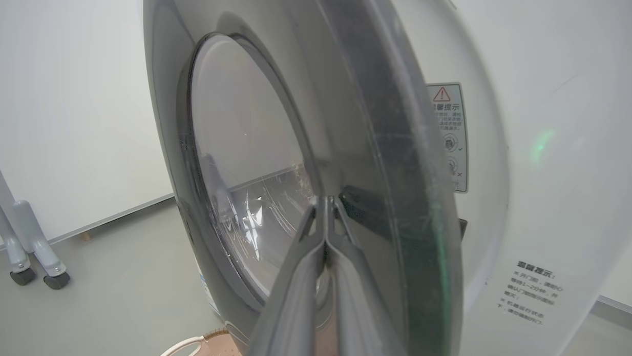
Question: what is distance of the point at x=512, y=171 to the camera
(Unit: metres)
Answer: 0.146 m

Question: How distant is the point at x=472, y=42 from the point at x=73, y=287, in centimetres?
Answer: 99.7 cm

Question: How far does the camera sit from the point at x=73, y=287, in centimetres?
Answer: 66.7 cm

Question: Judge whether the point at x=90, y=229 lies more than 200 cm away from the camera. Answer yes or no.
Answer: no

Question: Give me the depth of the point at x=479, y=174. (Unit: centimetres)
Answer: 17.0 cm

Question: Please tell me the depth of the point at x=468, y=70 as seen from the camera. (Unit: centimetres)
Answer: 15.3 cm

